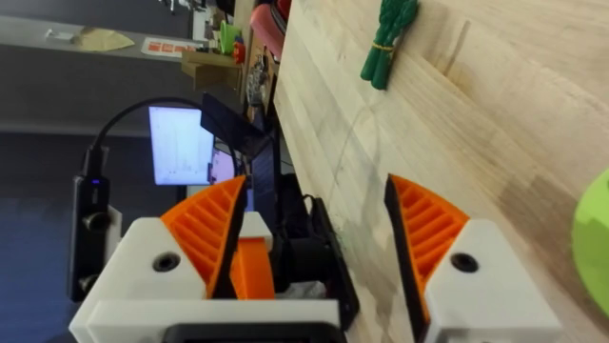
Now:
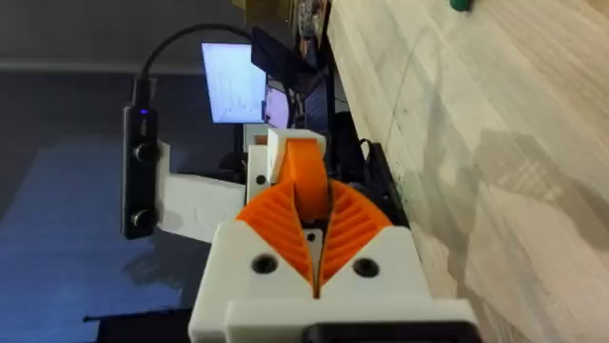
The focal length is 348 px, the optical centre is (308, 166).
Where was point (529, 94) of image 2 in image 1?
[430, 152]
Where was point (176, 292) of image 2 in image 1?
out of view
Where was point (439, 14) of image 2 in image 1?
[364, 91]
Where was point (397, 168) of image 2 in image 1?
[336, 219]
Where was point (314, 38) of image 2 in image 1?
[261, 105]
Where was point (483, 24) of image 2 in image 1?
[396, 100]
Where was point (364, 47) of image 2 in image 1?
[306, 114]
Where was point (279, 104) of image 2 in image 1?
[225, 166]
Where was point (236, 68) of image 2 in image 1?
[183, 131]
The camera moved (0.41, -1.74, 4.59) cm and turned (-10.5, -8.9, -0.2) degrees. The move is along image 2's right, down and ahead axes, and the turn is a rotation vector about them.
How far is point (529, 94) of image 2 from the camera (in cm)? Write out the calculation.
In image 1: (430, 152)
Lens distortion: small
Without the rotation = (430, 152) rotated by (10.5, 8.9, 0.2) degrees = (499, 84)
Shift in x = 499 - 529 = -30 px
Pixels from centre = 499 - 308 = 191 px
Depth = (focal length × move right - pixels from centre × move ahead) / shift = (348 × 0.41 - 191 × 4.59) / (-30) = (142.68 - 876.69) / (-30) = -734.01 / (-30) = 24.5 cm
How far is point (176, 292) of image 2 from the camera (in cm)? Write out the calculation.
In image 1: out of view, so can't triangulate
Estimated depth ≈ 170.7 cm
